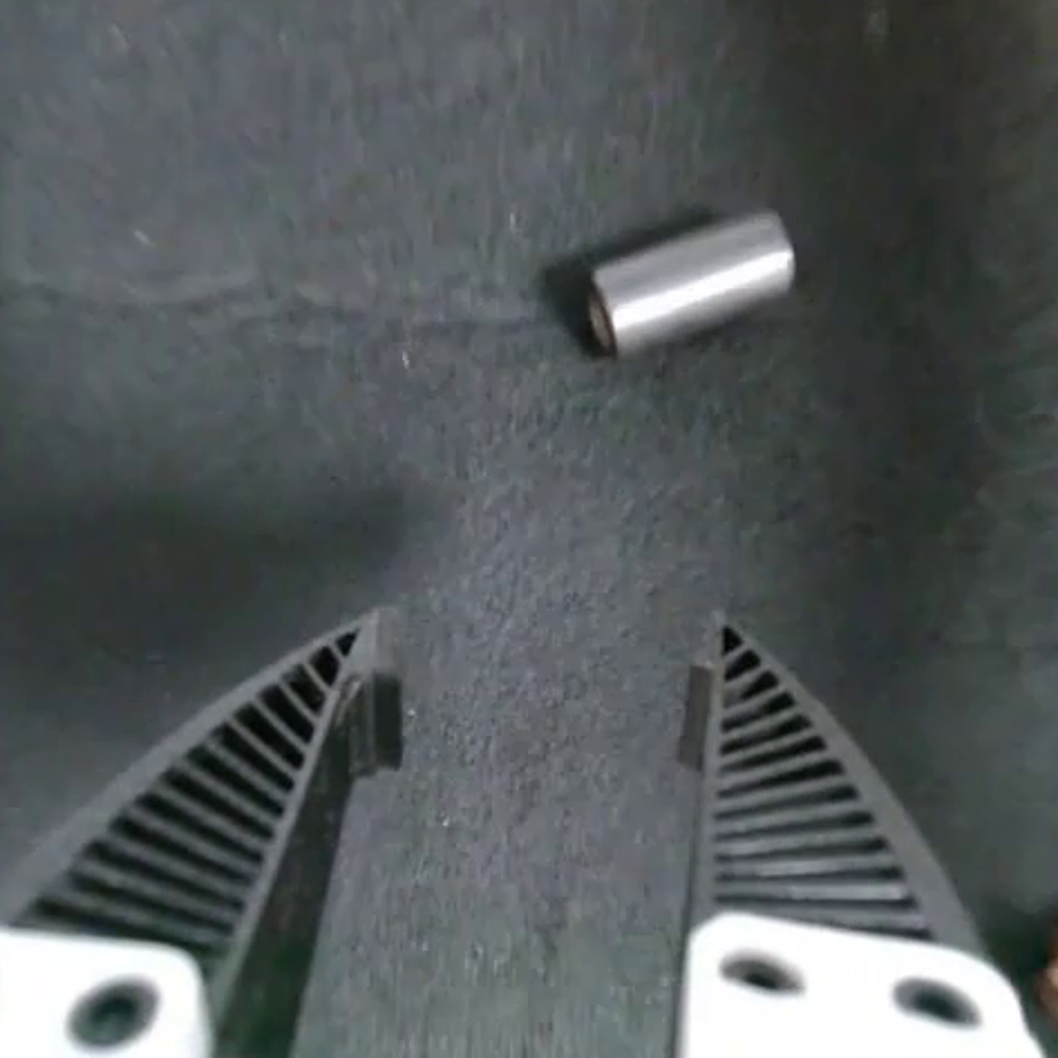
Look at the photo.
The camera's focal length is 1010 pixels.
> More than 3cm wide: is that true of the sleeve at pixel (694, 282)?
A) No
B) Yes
A
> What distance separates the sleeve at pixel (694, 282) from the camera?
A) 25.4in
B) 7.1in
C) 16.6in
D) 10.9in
B
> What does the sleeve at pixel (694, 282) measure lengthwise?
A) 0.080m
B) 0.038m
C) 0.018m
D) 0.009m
B
